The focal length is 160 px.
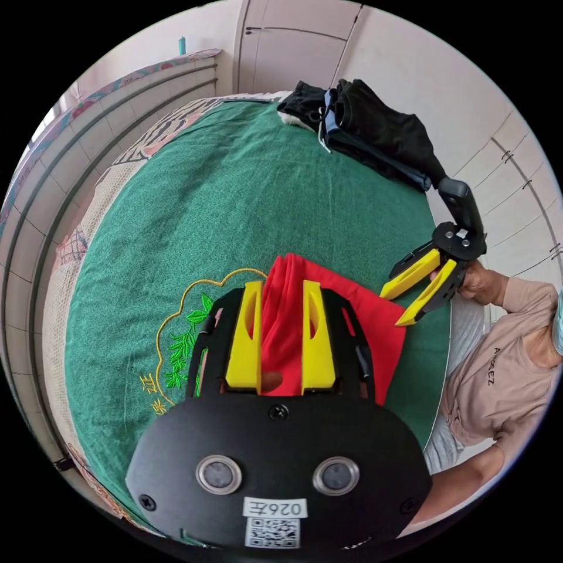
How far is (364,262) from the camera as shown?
0.308 m

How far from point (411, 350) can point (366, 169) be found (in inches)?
20.78

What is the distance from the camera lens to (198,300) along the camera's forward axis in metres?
0.248

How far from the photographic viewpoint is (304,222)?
0.310 m

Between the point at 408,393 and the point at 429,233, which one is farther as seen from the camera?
the point at 429,233

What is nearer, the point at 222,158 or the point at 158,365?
the point at 158,365

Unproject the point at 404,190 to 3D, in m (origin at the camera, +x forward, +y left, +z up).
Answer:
(0.415, -0.405, 0.326)

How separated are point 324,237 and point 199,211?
0.255 meters

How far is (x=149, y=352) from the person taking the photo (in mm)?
213

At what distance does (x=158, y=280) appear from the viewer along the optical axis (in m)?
0.246

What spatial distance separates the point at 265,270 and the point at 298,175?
261 millimetres

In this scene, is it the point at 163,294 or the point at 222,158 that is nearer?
the point at 163,294

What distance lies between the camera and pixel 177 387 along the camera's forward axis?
208mm

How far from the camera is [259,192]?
316 mm

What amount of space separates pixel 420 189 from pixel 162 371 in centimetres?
91.2

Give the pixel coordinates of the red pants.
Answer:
(375,319)

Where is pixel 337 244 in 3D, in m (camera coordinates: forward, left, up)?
(0.309, -0.105, 0.085)

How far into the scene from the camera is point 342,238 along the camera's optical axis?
12.37 inches
